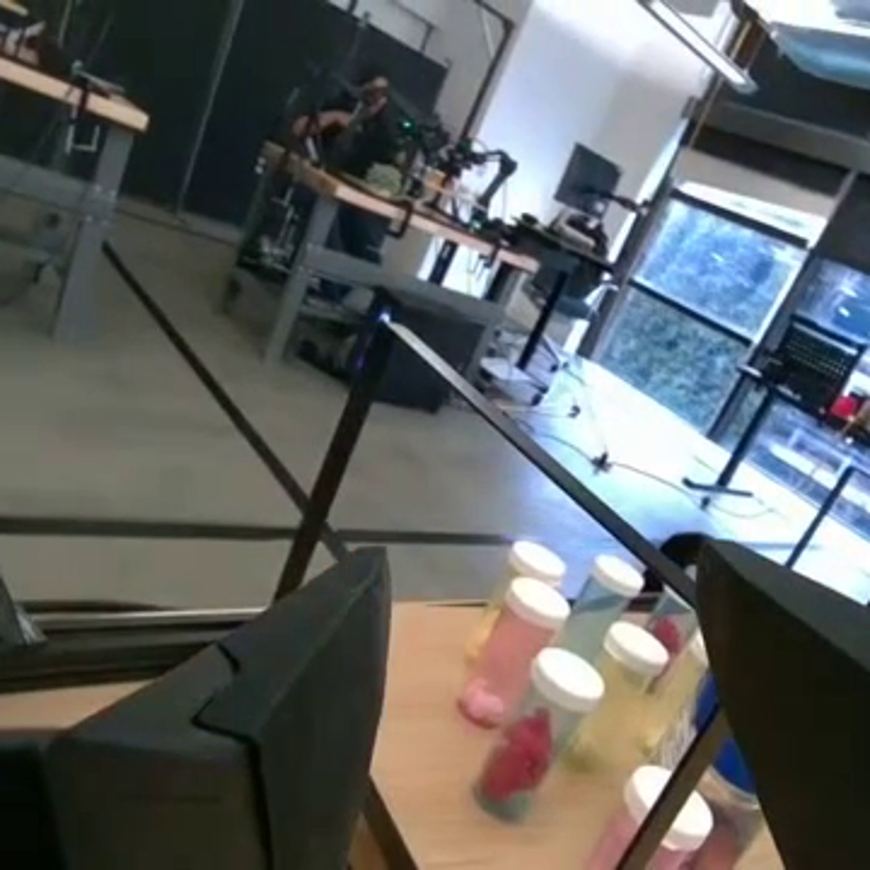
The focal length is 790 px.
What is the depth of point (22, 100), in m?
2.519
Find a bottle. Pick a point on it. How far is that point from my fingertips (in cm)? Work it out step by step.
Where the fingertips would meet: pixel (544, 580), depth: about 11.0 cm
Bottle: pixel (564, 697), depth: about 27.2 cm
Ahead = object depth - fingertip depth = 27.2 - 11.0 = 16.2 cm
Right of the fingertips: about 2.2 cm
Down from the fingertips: about 6.9 cm
Total distance = sqrt(ahead^2 + right^2 + down^2) = sqrt(16.2^2 + 2.2^2 + 6.9^2) = 17.7 cm
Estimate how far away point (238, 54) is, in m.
4.133
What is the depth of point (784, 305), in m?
4.754
